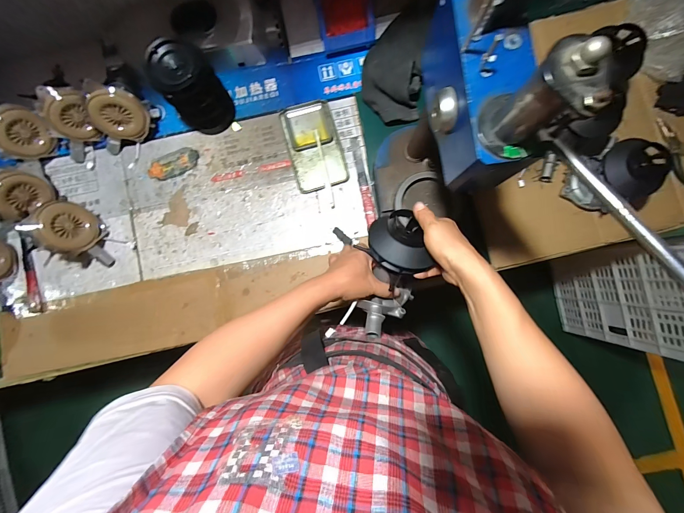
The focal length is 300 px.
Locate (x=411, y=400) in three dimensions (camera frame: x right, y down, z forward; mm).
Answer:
(60, 123, 254)

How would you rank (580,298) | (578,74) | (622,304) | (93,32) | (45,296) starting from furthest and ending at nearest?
(580,298) > (622,304) > (45,296) > (93,32) > (578,74)

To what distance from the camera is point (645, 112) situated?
2.033 feet

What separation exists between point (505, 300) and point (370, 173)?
16.78 inches

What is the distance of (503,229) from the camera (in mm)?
650

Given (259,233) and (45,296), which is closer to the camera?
(259,233)

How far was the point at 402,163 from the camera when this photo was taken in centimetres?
61.5

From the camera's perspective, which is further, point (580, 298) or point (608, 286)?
point (580, 298)

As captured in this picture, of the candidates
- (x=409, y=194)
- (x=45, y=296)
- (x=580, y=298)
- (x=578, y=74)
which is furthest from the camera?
(x=580, y=298)

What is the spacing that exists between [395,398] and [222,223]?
22.56 inches

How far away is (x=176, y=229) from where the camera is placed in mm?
697

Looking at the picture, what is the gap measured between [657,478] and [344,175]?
5.710 ft

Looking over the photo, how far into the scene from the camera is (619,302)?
94.8 centimetres

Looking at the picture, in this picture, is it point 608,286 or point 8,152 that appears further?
point 608,286

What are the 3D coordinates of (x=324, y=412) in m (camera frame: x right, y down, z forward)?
(-0.013, 0.117, 0.223)

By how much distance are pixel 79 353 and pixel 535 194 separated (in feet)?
3.677

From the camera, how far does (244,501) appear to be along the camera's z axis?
156 millimetres

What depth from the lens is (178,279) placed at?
0.690 metres

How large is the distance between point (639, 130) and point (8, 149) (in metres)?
1.362

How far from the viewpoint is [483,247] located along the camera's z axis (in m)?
0.645

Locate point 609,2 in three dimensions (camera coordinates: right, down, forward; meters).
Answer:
(0.558, -0.530, 0.618)

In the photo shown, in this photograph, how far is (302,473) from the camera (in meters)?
0.175

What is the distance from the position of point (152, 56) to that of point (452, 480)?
739mm
